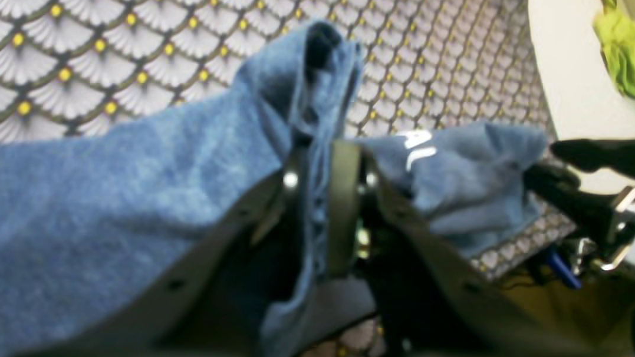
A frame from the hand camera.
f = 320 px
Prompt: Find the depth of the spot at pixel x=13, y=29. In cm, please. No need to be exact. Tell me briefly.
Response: The spot at pixel x=13, y=29 sits 18 centimeters from the camera.

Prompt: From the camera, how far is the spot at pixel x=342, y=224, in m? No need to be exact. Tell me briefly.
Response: The spot at pixel x=342, y=224 sits 0.10 meters from the camera.

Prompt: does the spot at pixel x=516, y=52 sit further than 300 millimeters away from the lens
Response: yes

